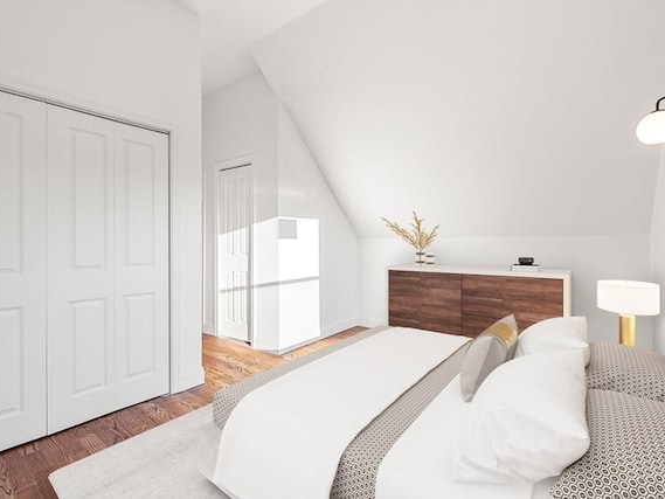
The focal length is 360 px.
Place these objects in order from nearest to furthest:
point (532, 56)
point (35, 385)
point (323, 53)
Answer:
point (35, 385), point (532, 56), point (323, 53)

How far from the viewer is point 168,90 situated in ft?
9.07

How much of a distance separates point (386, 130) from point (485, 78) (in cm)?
100

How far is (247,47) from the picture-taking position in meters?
3.49

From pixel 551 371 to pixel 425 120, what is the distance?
266 centimetres

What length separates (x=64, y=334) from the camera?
225 centimetres

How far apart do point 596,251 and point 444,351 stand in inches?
92.6

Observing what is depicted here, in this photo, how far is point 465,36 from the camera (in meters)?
2.66

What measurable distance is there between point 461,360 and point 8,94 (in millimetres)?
2928

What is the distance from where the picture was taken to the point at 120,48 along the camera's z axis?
2.50 metres

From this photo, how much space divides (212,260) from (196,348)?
66.4 inches

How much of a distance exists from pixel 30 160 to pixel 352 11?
8.00 ft

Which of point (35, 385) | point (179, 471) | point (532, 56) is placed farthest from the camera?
point (532, 56)

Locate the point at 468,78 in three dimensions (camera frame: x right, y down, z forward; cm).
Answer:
(108, -135, 289)

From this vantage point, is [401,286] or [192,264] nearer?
[192,264]

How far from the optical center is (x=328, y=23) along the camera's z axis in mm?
2973

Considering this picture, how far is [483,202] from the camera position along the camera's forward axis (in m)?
3.72

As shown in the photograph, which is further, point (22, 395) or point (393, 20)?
point (393, 20)

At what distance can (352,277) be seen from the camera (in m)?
4.93

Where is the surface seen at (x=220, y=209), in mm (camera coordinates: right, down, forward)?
(-1374, -486, 4426)

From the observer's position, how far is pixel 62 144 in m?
2.22

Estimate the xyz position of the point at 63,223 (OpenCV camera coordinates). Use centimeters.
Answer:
(-167, -16, 223)

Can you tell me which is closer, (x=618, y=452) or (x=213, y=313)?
(x=618, y=452)
